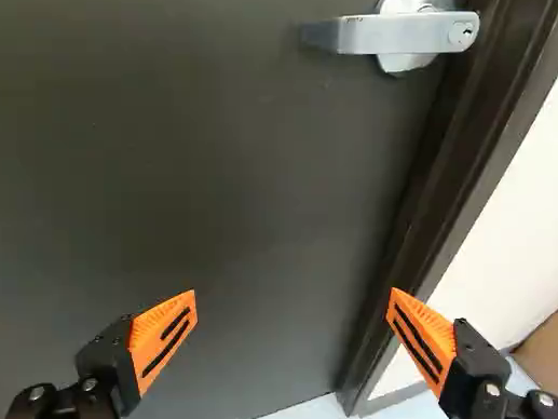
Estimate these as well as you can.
Q: Point to the lever handle, then give the depth in meters.
A: (396, 34), 0.202 metres
Q: How far into the scene is the shut door at pixel (147, 184), counting from the camera? Reply in plain English.
A: Along the camera's viewing axis, the shut door at pixel (147, 184) is 0.280 metres out.
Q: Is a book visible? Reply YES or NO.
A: NO
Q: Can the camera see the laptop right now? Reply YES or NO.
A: NO
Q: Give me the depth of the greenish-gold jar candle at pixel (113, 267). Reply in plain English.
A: This image doesn't seem to have a greenish-gold jar candle in it.
